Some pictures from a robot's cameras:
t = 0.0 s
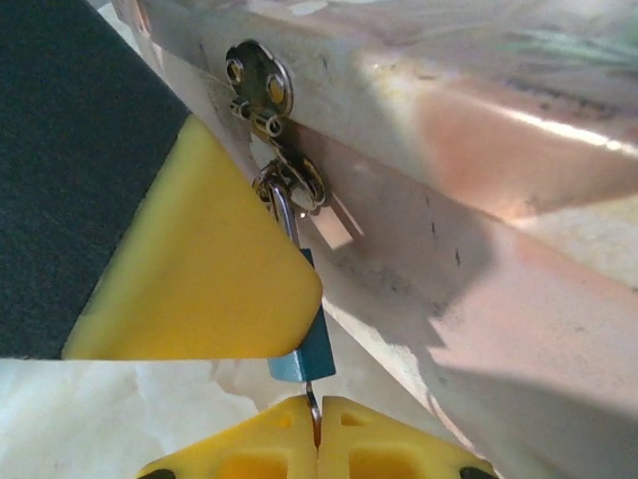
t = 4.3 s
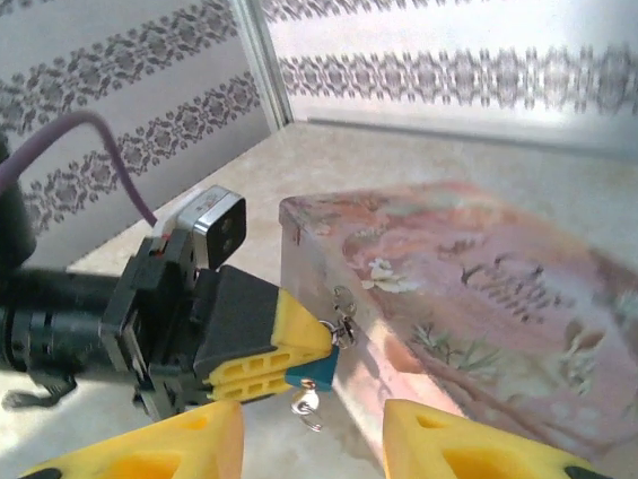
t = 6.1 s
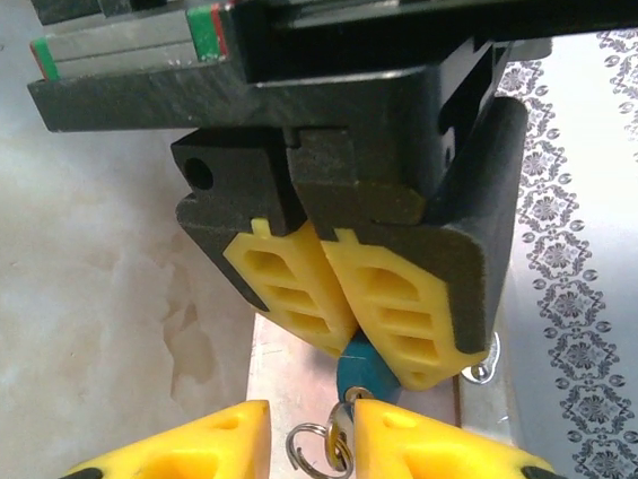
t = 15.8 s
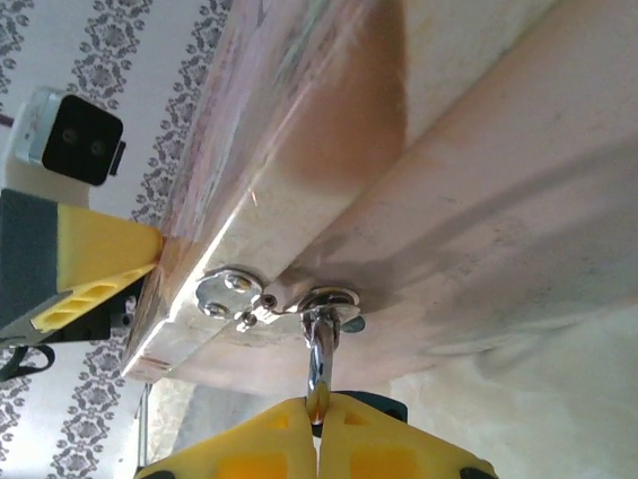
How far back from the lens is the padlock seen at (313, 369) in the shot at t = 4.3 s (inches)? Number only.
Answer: 8.9
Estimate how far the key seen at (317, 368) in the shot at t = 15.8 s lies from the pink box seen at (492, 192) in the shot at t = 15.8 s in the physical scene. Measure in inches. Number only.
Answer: 1.9
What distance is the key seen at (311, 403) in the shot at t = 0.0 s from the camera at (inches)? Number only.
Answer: 3.4
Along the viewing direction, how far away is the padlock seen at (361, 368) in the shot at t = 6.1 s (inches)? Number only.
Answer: 3.9
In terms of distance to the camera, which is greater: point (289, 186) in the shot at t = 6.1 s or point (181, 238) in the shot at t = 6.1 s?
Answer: point (181, 238) in the shot at t = 6.1 s
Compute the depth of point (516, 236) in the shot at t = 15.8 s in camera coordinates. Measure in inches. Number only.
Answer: 2.9
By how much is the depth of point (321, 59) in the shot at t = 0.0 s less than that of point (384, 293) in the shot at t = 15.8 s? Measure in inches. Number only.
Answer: 1.2
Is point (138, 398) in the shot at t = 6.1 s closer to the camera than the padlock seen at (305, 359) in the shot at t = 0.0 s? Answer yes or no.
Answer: No.
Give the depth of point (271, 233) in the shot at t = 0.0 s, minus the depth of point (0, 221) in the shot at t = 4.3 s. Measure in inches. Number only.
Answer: -4.7
